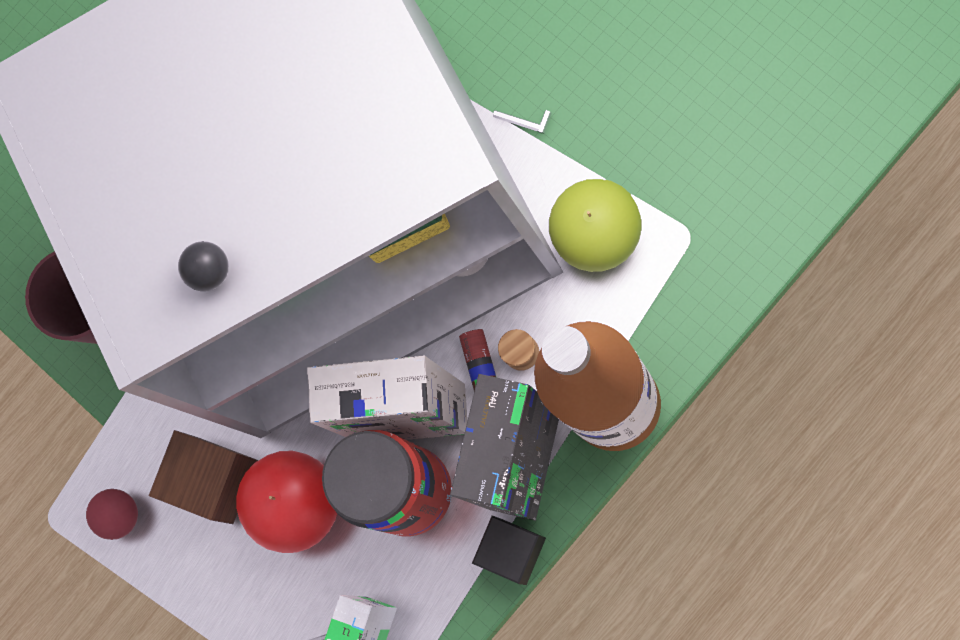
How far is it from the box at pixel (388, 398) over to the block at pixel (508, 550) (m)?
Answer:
0.17 m
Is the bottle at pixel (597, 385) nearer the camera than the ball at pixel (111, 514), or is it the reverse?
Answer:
the bottle
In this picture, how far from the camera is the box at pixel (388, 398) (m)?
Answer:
1.33 m
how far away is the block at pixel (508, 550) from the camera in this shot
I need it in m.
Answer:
1.41 m
